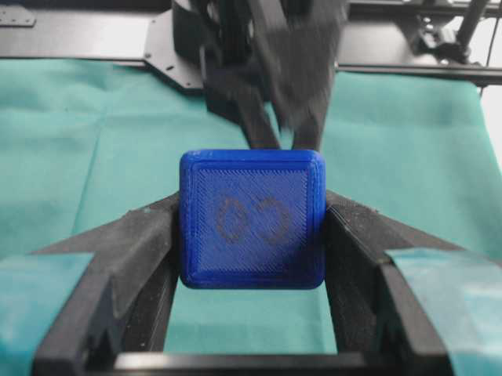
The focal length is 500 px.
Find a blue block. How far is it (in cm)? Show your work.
Pixel: (253, 204)
Edge pixels: (180, 218), (322, 219)
Size in the image = √((322 − 180)² + (219 − 218)²) = 142 px
Actual size ≈ 4.0 cm
Depth = focal length × actual size / size in the image = 500 × 4.0 / 142 = 14.1 cm
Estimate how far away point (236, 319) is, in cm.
43.2
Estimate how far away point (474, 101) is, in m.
0.628
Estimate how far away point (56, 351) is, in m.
0.076
